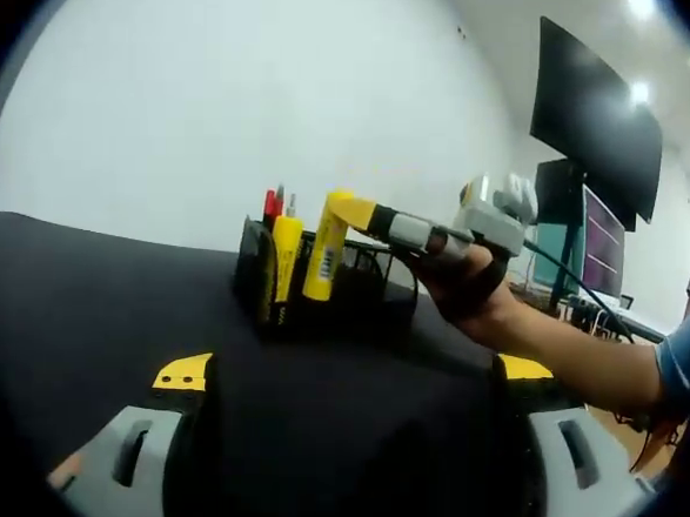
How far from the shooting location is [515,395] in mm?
67

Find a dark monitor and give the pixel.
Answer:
[595,126]

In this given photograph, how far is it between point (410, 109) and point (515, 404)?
3.331 ft

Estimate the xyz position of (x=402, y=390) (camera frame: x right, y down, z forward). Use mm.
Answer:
(46, 111, 183)

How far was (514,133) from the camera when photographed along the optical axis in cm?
169.3

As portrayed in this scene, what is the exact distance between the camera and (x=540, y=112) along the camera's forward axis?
0.336 metres

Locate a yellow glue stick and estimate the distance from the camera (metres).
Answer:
(322,257), 0.245 metres

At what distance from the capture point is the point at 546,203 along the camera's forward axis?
2.855 ft

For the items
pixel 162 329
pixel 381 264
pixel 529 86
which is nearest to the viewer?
pixel 162 329

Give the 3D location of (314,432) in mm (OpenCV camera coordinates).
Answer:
(-19, 103, 119)

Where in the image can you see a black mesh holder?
(330, 302)

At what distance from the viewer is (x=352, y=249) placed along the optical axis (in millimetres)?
342

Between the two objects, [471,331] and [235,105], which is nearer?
[471,331]

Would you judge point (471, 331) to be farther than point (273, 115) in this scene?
No

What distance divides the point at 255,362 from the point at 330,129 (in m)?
0.657

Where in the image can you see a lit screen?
(601, 249)

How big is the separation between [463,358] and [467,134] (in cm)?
131.4

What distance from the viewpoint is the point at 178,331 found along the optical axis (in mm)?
176

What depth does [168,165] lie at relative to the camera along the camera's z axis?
414 millimetres

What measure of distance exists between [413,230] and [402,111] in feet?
2.695

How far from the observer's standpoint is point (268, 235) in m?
0.237

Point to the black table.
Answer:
(85,284)
